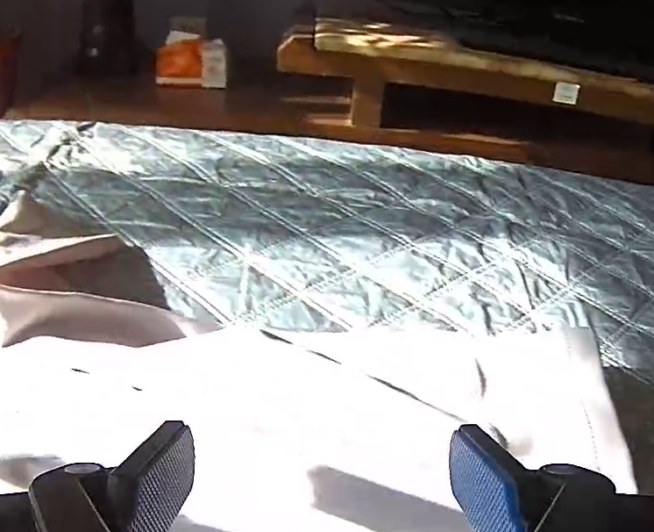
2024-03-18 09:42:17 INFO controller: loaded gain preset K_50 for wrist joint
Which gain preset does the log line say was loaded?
The log line says gain preset K_50 was loaded.
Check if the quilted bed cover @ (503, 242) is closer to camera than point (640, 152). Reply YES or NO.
YES
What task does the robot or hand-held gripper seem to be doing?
It seems to be handling or folding a pale garment or cloth laid out on a bed.
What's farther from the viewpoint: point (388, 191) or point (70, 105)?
point (70, 105)
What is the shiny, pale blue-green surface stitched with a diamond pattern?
A quilted bed cover
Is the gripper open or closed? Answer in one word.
Open
